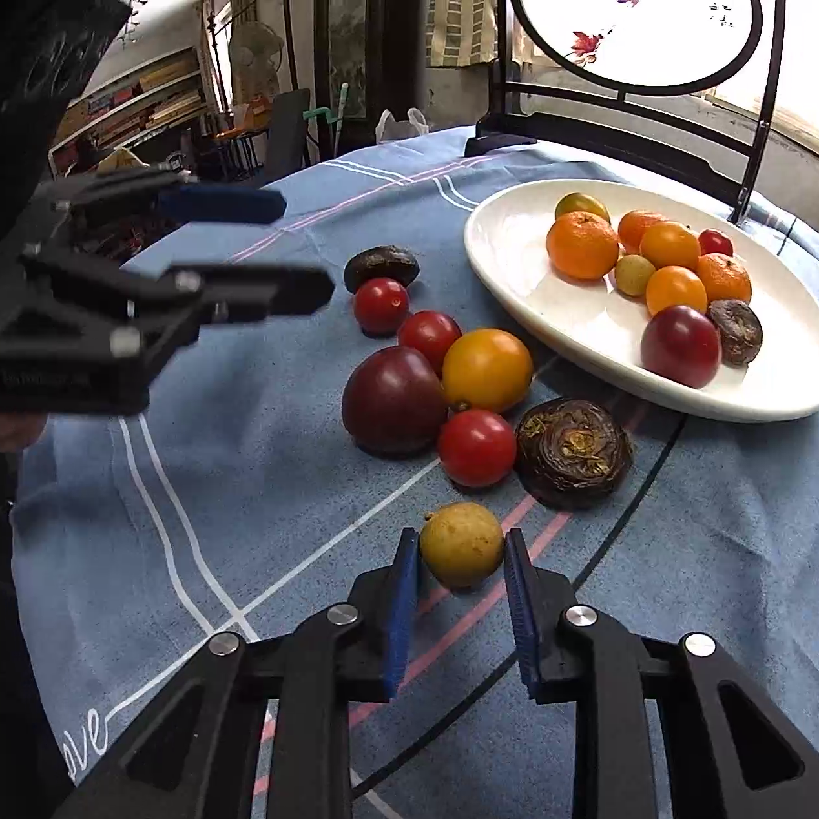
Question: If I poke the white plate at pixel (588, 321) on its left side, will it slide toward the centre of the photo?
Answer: No

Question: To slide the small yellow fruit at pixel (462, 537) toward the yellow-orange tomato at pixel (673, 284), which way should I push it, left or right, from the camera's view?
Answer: Right

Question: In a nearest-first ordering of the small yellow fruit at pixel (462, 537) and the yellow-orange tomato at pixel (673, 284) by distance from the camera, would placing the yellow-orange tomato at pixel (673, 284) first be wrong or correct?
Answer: Wrong

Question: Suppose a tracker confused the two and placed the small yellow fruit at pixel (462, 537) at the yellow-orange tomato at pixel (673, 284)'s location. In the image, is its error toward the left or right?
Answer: Right

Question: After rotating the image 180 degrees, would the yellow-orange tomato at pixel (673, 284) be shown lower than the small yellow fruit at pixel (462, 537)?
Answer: Yes

